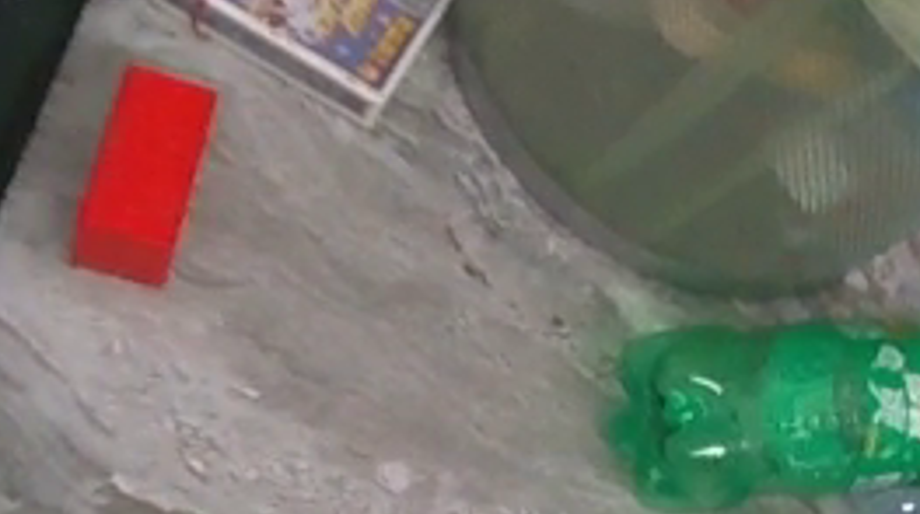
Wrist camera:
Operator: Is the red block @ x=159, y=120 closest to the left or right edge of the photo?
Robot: left
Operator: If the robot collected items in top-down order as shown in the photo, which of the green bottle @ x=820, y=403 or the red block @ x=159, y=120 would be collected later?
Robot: the green bottle
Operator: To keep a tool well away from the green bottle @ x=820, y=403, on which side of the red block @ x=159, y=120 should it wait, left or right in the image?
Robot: left
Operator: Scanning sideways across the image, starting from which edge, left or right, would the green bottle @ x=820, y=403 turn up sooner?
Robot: right
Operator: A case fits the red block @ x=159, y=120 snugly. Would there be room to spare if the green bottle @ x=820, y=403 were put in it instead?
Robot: no
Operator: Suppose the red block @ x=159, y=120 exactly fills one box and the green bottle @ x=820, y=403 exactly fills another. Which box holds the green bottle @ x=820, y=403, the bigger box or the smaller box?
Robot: the bigger box
